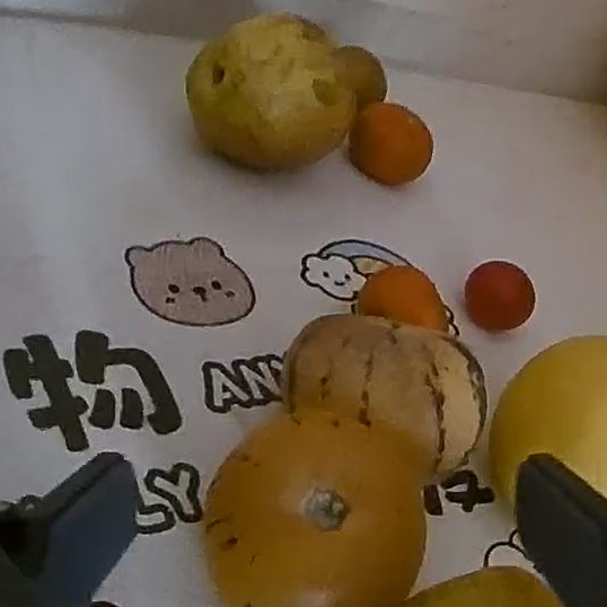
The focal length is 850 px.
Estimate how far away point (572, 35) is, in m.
0.474
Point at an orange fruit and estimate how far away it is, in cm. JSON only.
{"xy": [389, 144], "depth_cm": 31.9}
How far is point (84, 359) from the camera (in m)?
0.203
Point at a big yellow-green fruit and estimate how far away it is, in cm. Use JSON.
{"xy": [271, 103], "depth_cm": 26.1}
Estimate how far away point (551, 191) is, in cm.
40.1
